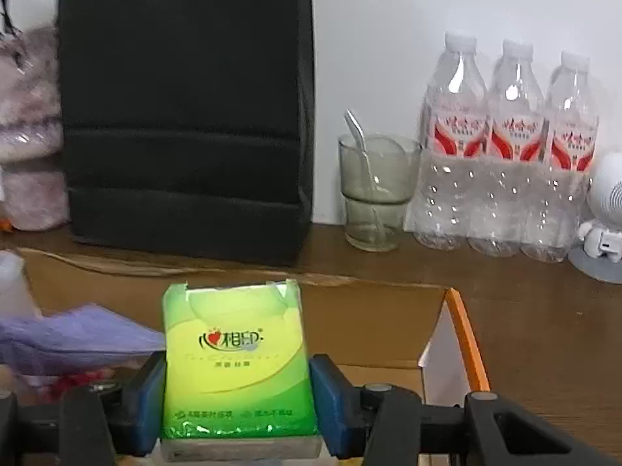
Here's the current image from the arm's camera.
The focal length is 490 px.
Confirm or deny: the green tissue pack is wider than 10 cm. no
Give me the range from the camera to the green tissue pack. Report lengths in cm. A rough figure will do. The green tissue pack sits 14 cm from the camera.
